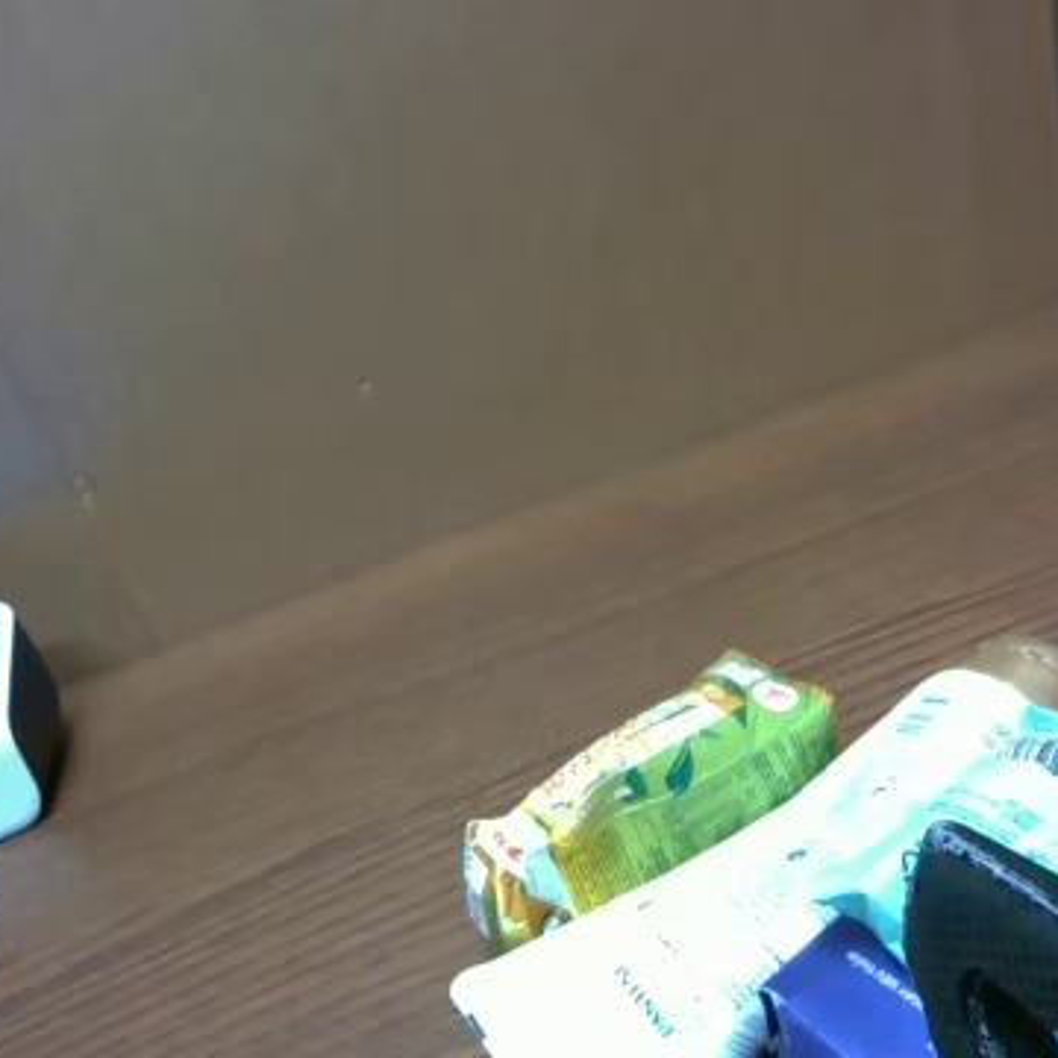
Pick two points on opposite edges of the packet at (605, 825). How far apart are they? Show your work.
Actual span ≈ 13.6 cm
Edge pixels: (470, 915), (814, 688)
Span in pixels = √((814 − 470)² + (915 − 688)²) = 412 px
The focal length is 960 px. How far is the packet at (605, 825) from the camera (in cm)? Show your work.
Distance = focal length × actual span / span in pixels = 960 × 13.6 / 412 = 31.7 cm
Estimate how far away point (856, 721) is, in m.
0.361
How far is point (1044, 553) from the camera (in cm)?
40.8
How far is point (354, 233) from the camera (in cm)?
57.7
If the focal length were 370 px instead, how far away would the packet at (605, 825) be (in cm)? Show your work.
Distance = focal length × actual span / span in pixels = 370 × 13.6 / 412 = 12.2 cm
